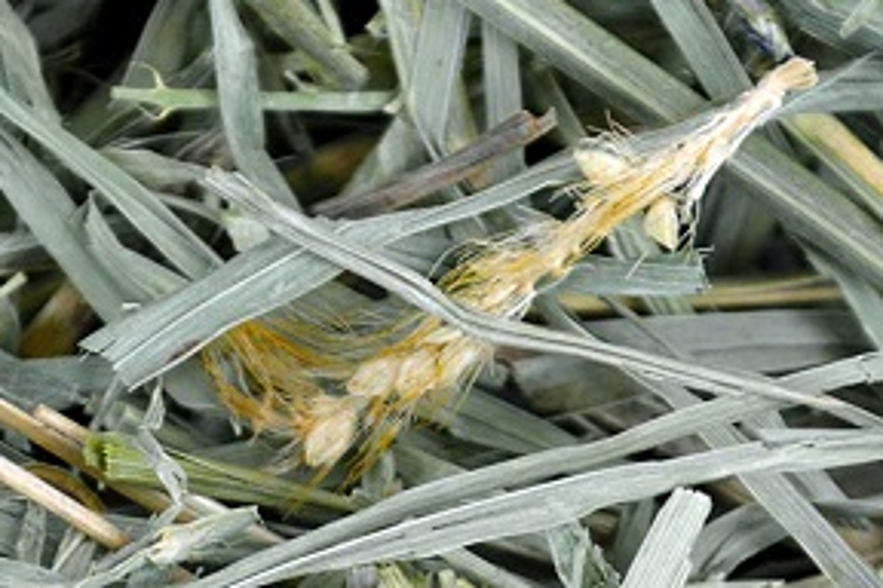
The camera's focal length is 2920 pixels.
What's the range from the camera to the bent blade of grass @ (x=562, y=500)? [inches] 8.8in
How far apart, point to point, are the yellow seed husk @ (x=492, y=280) and the bent blade of grass @ (x=562, y=500)? [inches] 0.7in
Check whether the distance from the camera to the yellow seed husk exceeds 20in. Answer yes or no. no
Need depth of the spot at pixel (x=749, y=41) from the camera. [inches] 9.4in
What depth does the camera see the spot at pixel (x=455, y=212) at? [inches] 9.0in
the depth at the spot at pixel (x=87, y=99)? [inches] 9.9in
What's the distance from my viewpoint to the spot at pixel (x=56, y=212)? [inches] 9.2in
